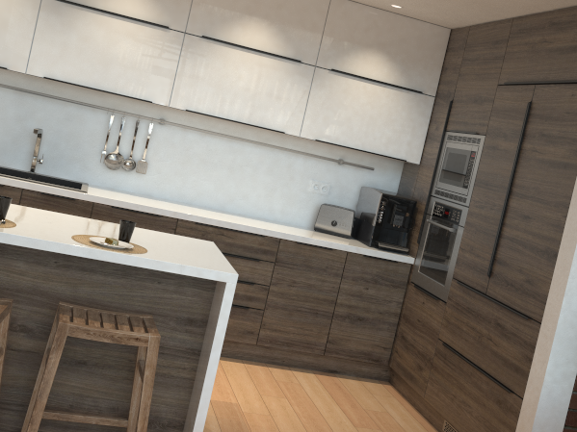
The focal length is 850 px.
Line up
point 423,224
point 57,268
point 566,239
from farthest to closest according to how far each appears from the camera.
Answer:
1. point 423,224
2. point 566,239
3. point 57,268

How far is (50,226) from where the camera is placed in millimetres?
3622

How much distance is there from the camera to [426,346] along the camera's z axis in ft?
16.8

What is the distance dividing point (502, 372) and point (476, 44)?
2128mm

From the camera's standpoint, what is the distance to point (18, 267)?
3.50 meters

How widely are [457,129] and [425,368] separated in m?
1.49

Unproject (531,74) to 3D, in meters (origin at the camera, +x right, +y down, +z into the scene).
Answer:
(1.30, -0.76, 4.48)

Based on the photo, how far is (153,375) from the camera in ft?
10.7

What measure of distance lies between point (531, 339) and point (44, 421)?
7.19 ft

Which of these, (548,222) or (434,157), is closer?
(548,222)

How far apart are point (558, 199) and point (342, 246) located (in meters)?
1.74

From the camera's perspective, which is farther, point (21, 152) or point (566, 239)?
point (21, 152)

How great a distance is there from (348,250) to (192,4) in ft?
6.01

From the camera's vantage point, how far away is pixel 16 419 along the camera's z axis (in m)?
3.58

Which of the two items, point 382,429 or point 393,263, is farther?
point 393,263

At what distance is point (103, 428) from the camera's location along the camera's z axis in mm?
3662

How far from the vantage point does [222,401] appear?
456cm

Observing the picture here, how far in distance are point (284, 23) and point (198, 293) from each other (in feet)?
7.85

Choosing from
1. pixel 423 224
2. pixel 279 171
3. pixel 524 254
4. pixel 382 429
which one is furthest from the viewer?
pixel 279 171

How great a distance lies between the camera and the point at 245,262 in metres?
5.33

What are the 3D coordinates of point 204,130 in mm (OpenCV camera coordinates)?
(-555, -571, 5703)

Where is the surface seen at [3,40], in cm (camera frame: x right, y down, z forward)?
(-168, -104, 511)

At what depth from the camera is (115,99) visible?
18.4 ft
